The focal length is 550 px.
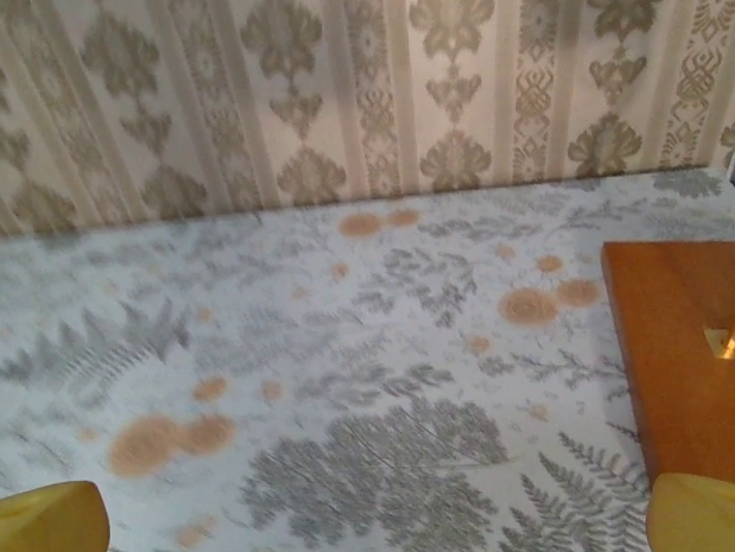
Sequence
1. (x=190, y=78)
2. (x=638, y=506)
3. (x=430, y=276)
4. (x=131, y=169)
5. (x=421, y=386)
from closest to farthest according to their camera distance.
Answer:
1. (x=638, y=506)
2. (x=421, y=386)
3. (x=430, y=276)
4. (x=190, y=78)
5. (x=131, y=169)

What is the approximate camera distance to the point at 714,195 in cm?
48.4

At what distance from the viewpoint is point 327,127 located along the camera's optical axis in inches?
20.16

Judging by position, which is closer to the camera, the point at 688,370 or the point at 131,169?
the point at 688,370

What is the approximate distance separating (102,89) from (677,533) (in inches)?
21.19

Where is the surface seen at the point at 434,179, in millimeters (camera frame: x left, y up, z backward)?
(-66, 96, -545)

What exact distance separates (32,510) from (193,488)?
0.264 metres

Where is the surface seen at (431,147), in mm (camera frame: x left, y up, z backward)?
(-61, 123, -524)

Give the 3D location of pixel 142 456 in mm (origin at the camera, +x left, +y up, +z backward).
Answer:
(143, -115, -340)

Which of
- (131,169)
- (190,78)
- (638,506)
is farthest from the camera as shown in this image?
(131,169)

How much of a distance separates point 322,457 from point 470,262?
0.208m

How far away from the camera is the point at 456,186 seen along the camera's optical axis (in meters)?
0.550

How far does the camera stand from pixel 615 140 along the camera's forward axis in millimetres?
519

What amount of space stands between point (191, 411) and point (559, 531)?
9.43 inches

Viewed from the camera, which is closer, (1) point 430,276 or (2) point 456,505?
(2) point 456,505

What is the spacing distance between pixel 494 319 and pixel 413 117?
214mm

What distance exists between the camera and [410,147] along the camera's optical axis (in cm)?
52.4

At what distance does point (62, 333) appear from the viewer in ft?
1.459

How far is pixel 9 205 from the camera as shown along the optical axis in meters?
0.564

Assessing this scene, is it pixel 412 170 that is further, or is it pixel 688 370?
pixel 412 170

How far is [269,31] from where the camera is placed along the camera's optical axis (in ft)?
1.509

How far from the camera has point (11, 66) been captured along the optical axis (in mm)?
477

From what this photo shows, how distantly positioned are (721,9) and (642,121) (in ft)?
0.334
